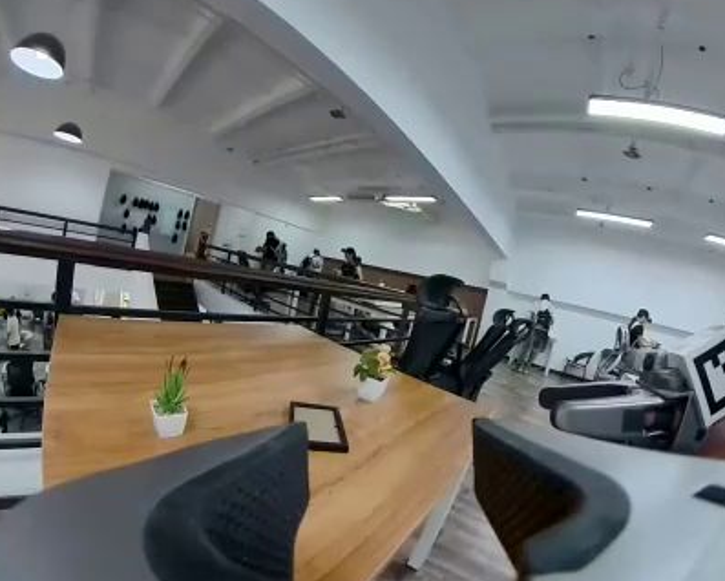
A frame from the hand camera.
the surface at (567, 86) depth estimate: 2.034 m
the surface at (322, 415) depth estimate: 0.569 m
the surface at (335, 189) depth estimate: 6.036 m
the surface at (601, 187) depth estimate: 3.271 m
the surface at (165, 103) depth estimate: 3.935 m
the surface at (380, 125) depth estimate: 1.752 m
